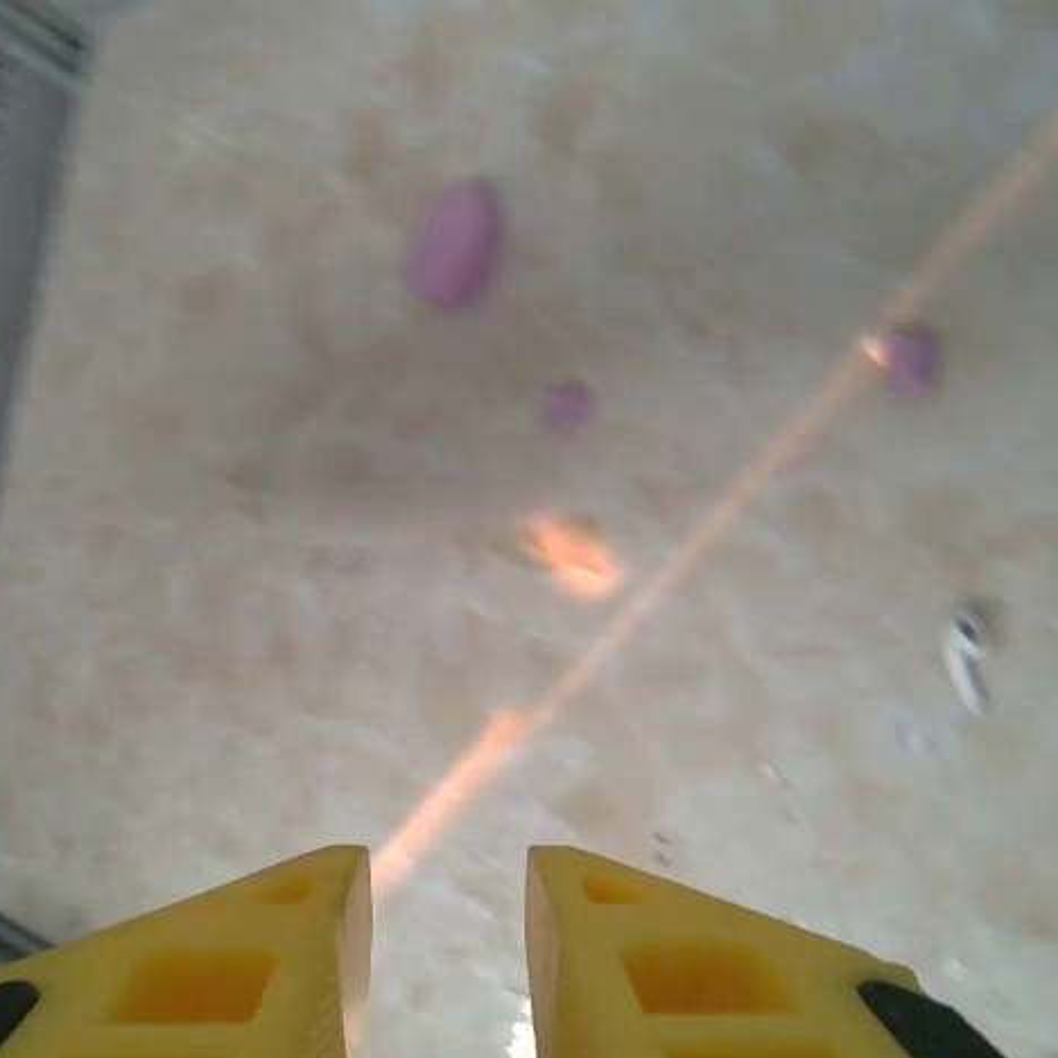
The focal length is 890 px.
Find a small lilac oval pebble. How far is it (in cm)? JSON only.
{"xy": [455, 243], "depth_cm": 43.5}
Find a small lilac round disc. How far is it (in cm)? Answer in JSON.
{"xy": [907, 351], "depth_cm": 31.6}
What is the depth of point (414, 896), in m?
0.41
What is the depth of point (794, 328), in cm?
35.4
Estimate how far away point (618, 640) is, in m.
0.38
